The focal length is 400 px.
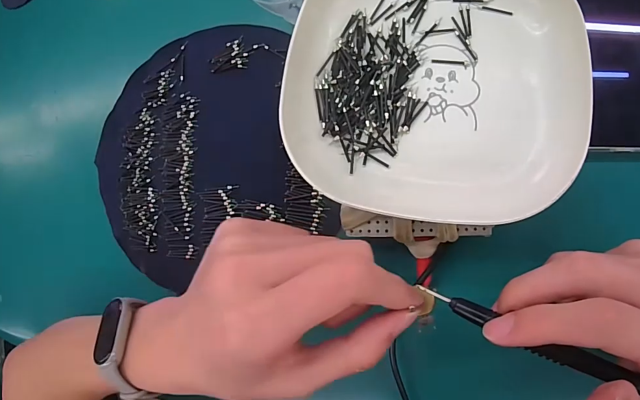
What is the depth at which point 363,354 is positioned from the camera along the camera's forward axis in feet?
0.52

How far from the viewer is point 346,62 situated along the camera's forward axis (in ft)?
0.67

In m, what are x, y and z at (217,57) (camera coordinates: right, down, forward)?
(-0.073, -0.098, 0.260)

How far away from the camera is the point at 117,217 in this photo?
0.894ft

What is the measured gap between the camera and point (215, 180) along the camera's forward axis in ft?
0.83

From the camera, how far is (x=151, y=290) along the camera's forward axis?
0.876ft

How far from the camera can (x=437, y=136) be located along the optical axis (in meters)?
0.19

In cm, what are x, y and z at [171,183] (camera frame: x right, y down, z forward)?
(-10.2, -1.1, 26.1)

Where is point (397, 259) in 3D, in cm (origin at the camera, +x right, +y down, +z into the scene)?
(4.2, 3.3, 21.6)

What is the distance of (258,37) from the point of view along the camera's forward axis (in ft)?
0.83

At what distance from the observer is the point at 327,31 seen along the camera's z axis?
7.92 inches

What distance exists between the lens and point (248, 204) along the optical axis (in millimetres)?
247

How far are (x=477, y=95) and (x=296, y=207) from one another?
0.402 feet
